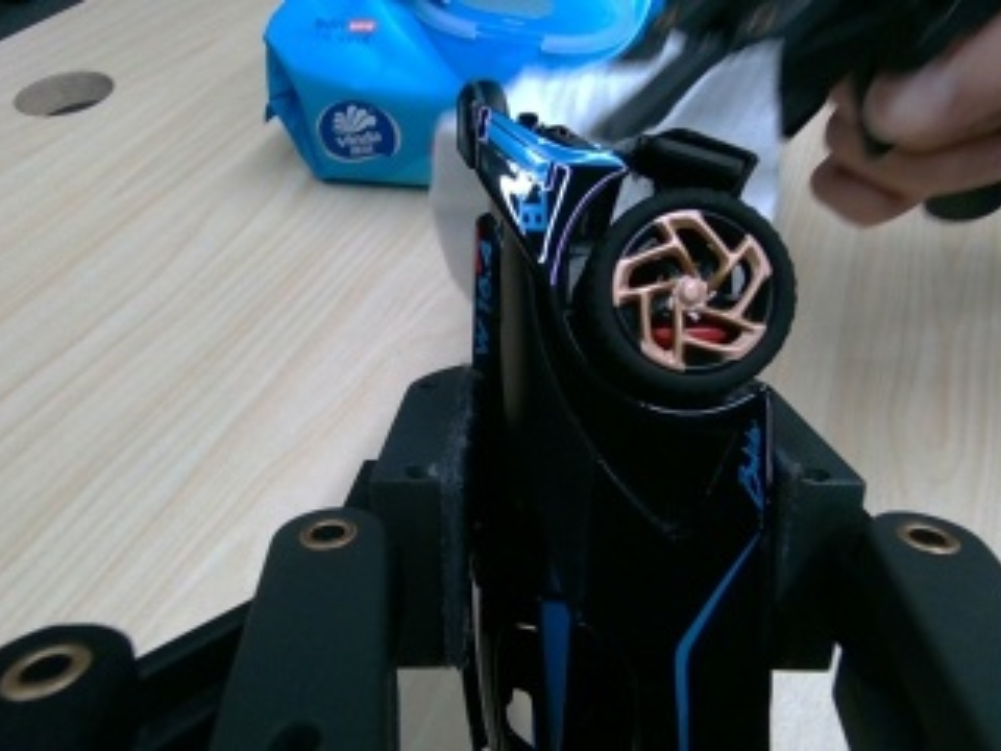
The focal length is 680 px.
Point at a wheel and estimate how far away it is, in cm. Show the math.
Position in the image: (683, 301)
Opposite edges: (607, 376), (764, 219)
Size in the image = sqrt((764 - 607)**2 + (376 - 219)**2) = 222 px
True size ~ 2.4 cm
Distance from the camera = focal length * true size / size in the image = 680 * 2.4 / 222 = 7.4 cm
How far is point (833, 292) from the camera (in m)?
0.273
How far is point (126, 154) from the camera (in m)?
0.331
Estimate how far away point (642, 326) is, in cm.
7.5
